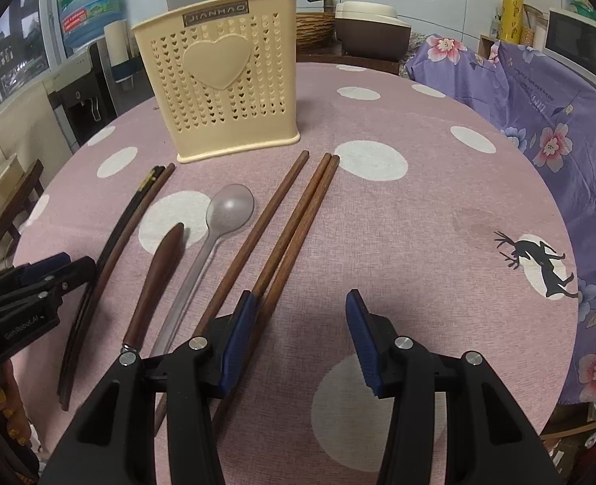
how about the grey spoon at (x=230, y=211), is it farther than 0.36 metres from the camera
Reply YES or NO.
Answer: NO
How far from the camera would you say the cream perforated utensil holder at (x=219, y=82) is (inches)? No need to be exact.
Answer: 7 inches
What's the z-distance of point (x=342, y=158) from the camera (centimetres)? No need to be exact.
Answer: 22 centimetres
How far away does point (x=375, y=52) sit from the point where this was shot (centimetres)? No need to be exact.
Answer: 53 centimetres
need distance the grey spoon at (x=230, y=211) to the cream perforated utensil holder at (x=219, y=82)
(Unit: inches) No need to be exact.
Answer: 5 inches
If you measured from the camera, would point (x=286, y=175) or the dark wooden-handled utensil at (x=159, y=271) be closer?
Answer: the dark wooden-handled utensil at (x=159, y=271)
